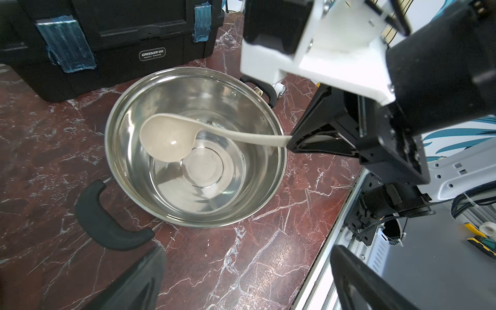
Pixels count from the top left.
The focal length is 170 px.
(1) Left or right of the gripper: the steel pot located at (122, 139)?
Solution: left
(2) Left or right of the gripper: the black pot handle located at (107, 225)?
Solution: left
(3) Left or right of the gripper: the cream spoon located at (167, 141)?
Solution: left
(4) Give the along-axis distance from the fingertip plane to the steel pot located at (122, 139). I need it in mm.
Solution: 159 millimetres
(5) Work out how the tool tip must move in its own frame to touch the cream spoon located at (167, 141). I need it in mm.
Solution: left: 132 millimetres; down: 24 millimetres; forward: 203 millimetres
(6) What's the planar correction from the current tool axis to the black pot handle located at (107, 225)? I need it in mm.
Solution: left: 136 millimetres; down: 47 millimetres
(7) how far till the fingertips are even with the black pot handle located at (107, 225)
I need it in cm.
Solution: 5.9 centimetres
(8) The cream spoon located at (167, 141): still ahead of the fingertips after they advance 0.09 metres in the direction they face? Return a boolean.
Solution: true
